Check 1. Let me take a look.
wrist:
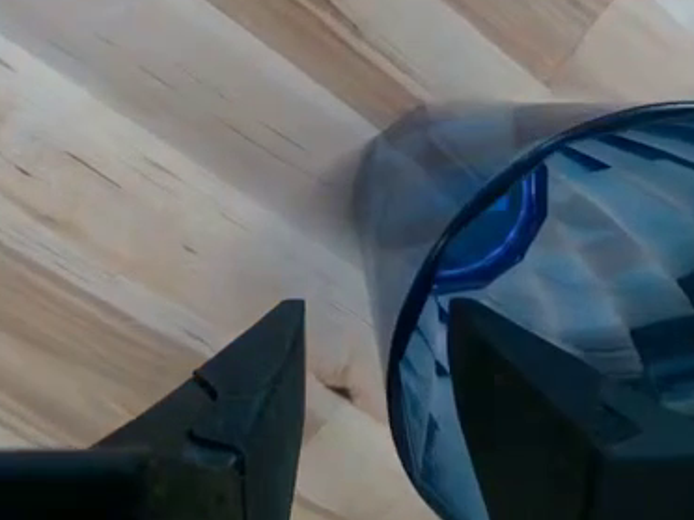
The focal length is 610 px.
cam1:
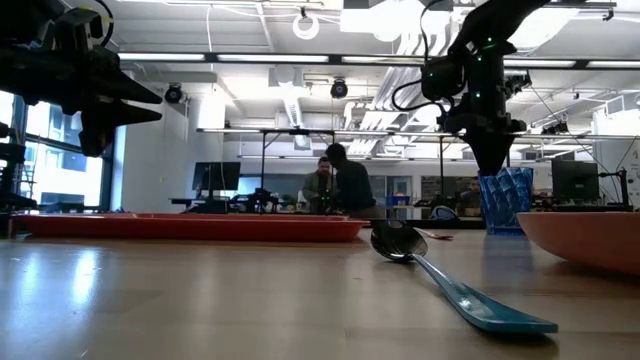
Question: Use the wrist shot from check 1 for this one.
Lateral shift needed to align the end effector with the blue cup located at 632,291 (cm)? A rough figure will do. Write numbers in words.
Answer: right nine centimetres

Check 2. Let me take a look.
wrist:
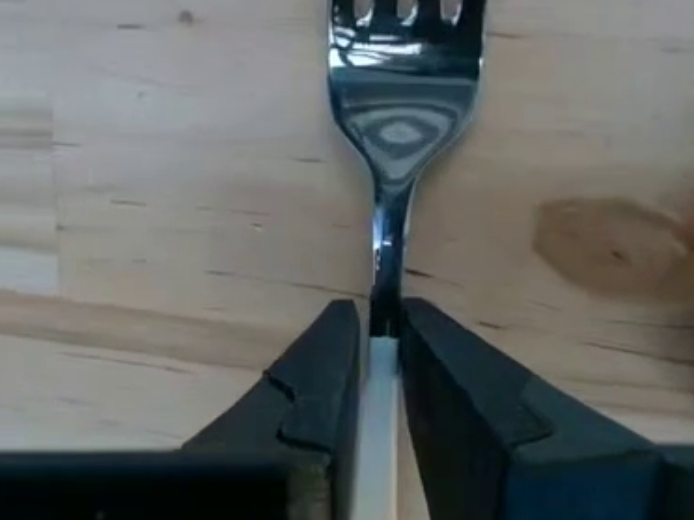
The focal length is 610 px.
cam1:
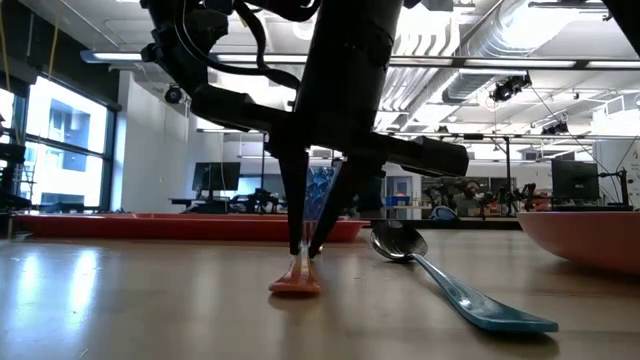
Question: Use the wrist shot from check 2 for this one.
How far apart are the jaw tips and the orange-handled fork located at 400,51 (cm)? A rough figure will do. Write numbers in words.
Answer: five centimetres

